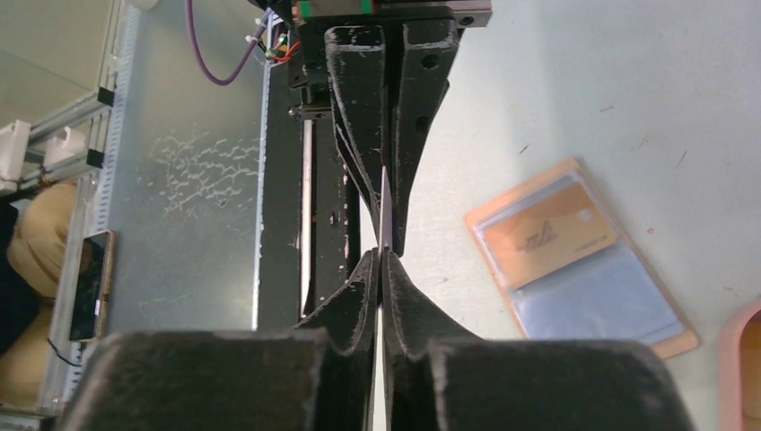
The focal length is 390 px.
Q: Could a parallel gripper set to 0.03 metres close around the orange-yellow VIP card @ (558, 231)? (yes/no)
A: no
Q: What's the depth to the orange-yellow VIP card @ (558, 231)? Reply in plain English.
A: The camera is separated from the orange-yellow VIP card @ (558, 231) by 0.304 metres.
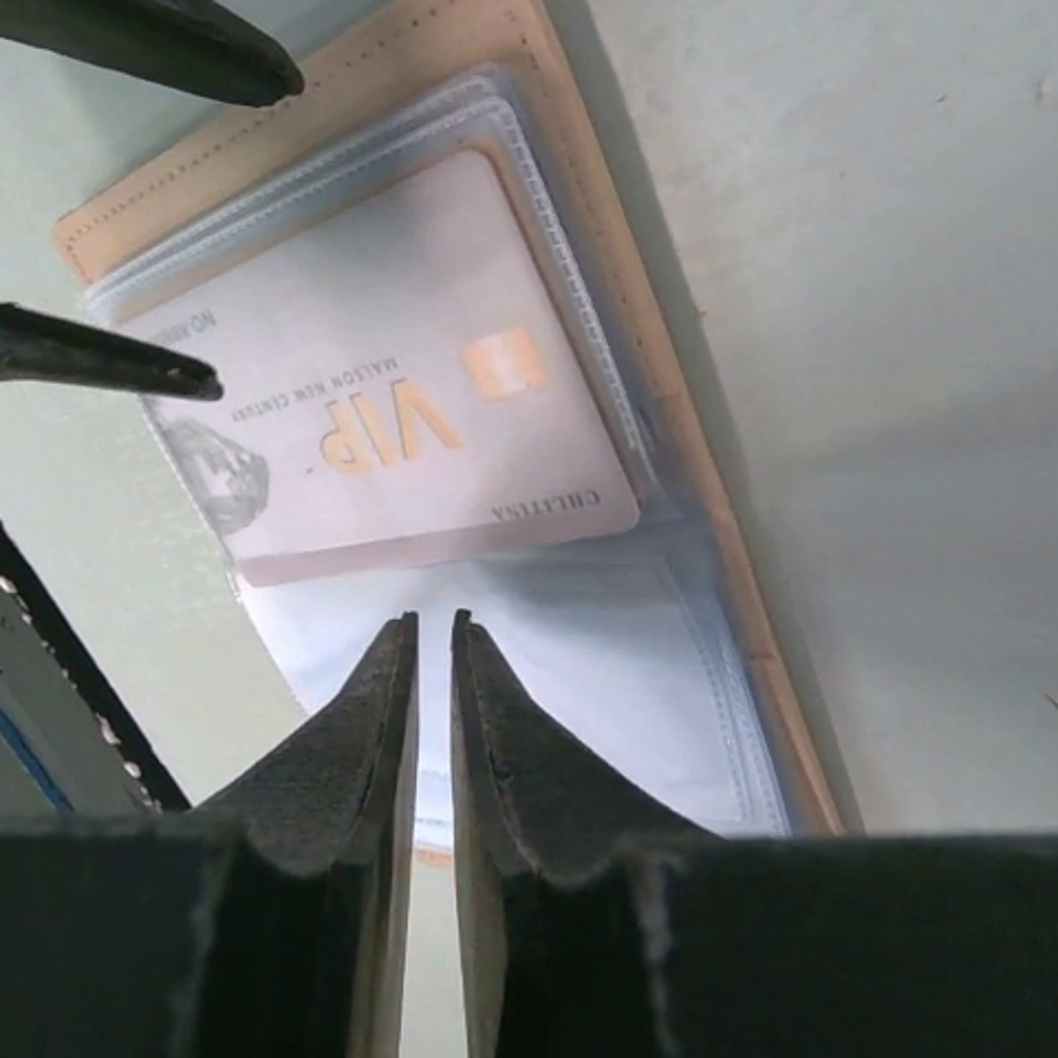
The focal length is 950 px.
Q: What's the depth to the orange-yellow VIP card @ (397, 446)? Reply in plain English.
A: The camera is separated from the orange-yellow VIP card @ (397, 446) by 0.150 metres.
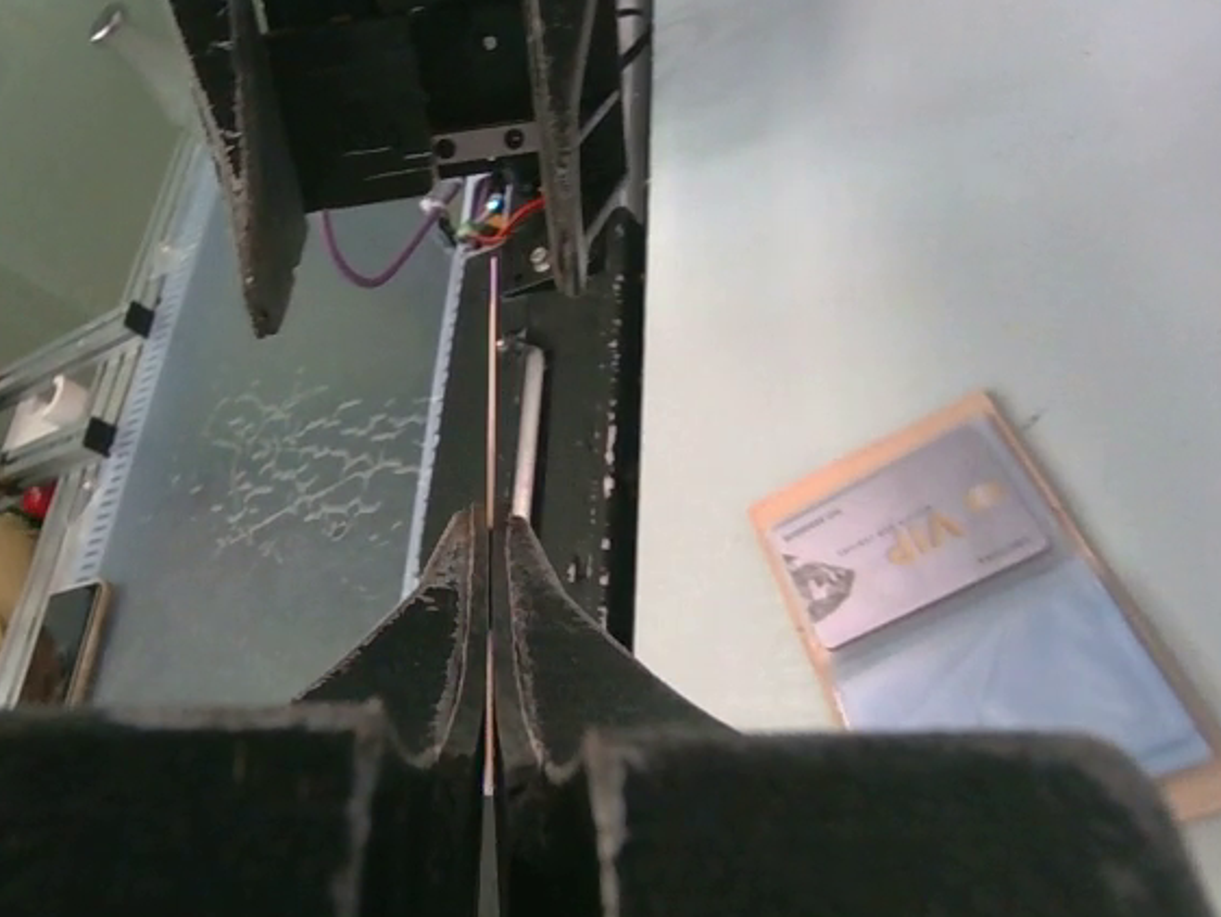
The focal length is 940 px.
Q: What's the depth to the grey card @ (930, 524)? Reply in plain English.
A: The camera is separated from the grey card @ (930, 524) by 0.347 metres.
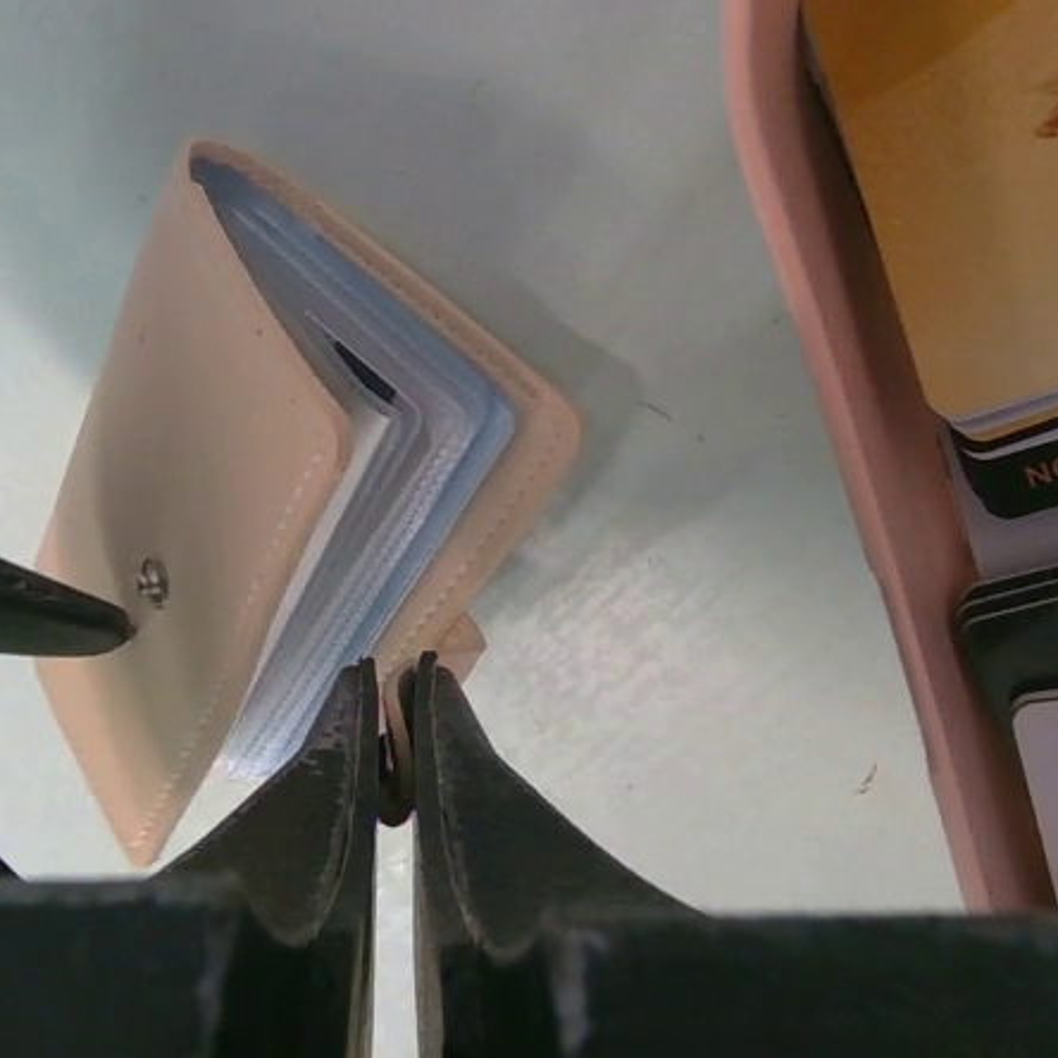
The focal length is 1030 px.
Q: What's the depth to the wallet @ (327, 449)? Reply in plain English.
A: The camera is separated from the wallet @ (327, 449) by 0.132 metres.
